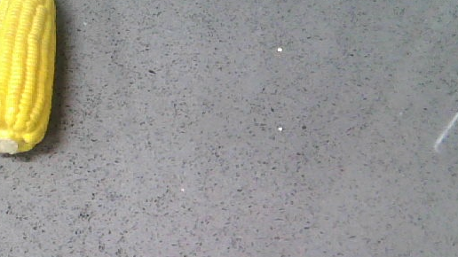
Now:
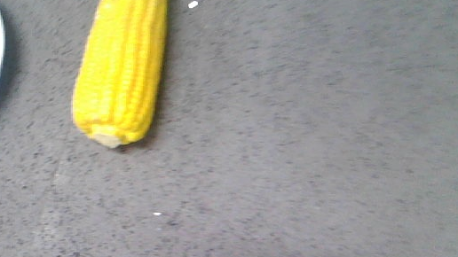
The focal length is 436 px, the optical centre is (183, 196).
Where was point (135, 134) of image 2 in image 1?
[31, 135]
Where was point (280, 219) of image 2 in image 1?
[191, 192]
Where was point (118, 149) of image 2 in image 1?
[22, 157]
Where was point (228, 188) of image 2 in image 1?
[136, 173]
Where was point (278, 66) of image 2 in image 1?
[171, 61]
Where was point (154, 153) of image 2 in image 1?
[60, 155]
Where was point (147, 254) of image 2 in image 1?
[61, 249]
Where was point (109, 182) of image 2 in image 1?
[16, 189]
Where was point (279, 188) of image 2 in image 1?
[186, 164]
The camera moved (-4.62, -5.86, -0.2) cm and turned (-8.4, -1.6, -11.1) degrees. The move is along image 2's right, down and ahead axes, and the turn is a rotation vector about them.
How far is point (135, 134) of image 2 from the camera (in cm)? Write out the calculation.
Same point in image 1: (31, 135)
Lens distortion: small
With the camera's turn undone = (31, 135) rotated by (8.4, 1.6, 11.1) degrees = (60, 41)
Disparity in y = 41 - 134 = -93 px
Pixels from centre = 41 - 196 = -155 px
Depth = (focal length · move down - pixels from centre · move ahead) / disparity = (436 · (-5.86) - (-155) · (-0.2)) / (-93) = (-2554.96 - 31) / (-93) = -2585.96 / (-93) = 27.8 cm
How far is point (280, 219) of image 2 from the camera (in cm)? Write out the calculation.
Same point in image 1: (191, 192)
Lens distortion: small
With the camera's turn undone = (191, 192) rotated by (8.4, 1.6, 11.1) degrees = (210, 131)
Disparity in y = 131 - 219 = -88 px
Pixels from centre = 131 - 196 = -65 px
Depth = (focal length · move down - pixels from centre · move ahead) / disparity = (436 · (-5.86) - (-65) · (-0.2)) / (-88) = (-2554.96 - 13) / (-88) = -2567.96 / (-88) = 29.2 cm
